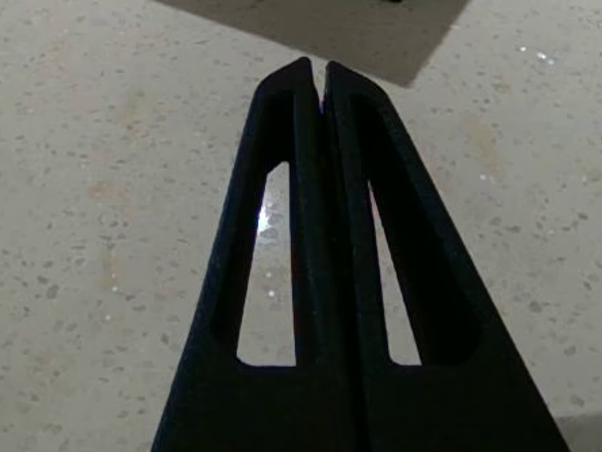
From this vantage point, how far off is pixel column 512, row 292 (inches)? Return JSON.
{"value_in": 12}
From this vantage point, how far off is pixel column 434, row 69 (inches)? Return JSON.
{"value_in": 15}
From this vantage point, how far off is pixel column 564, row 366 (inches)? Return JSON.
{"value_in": 11}
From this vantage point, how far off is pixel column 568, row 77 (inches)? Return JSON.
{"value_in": 15}
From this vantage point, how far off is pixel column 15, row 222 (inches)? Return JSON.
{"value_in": 12}
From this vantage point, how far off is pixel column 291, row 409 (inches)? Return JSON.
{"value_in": 3}
